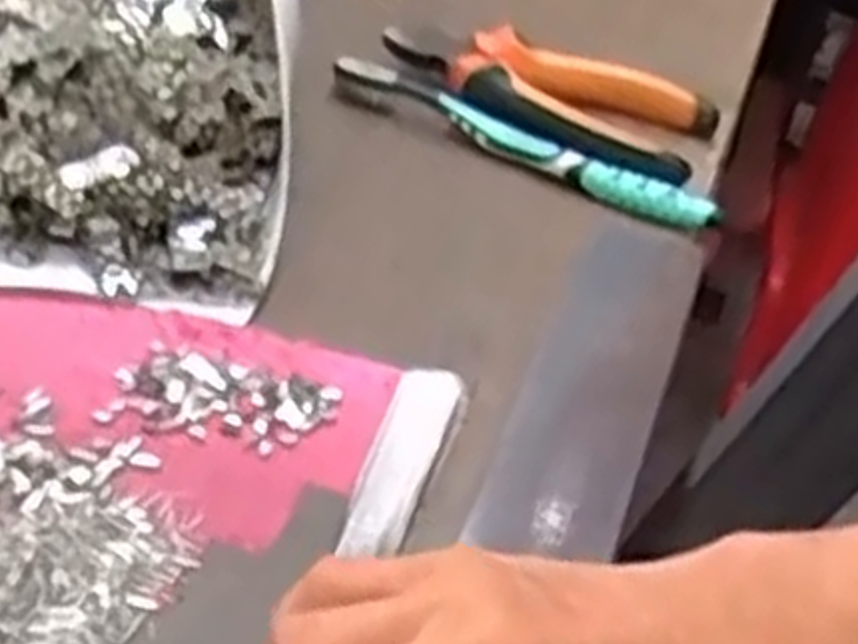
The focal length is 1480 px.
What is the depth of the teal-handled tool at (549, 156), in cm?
64.9
